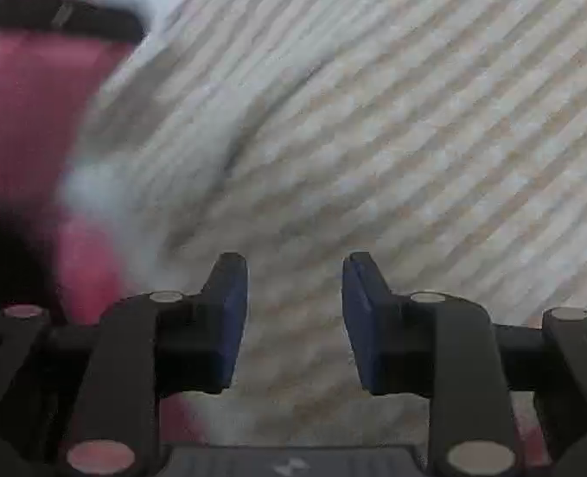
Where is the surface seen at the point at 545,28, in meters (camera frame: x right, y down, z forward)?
(0.099, -0.080, 0.230)

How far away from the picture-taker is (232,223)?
0.26 metres

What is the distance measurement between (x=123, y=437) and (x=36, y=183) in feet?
0.91

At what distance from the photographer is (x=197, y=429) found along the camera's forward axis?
0.25 m

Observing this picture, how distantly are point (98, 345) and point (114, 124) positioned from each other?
236 millimetres

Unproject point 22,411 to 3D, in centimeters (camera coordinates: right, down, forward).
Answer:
(-3.4, 2.3, 7.5)

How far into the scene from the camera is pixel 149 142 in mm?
290

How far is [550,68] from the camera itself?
0.744 ft

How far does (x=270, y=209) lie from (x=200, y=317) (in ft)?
0.53

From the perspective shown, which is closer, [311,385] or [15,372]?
[15,372]

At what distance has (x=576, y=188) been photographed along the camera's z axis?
0.708 feet

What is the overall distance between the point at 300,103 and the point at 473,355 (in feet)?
0.64

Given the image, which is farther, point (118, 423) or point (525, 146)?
point (525, 146)

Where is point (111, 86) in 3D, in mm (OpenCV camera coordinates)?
(-91, -75, 309)

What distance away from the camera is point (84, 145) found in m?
0.31

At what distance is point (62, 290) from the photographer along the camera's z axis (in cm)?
29.2

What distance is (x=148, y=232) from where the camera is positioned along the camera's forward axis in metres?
0.28

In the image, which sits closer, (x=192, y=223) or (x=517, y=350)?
(x=517, y=350)

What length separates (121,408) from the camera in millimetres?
72

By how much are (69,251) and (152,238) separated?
4.9cm
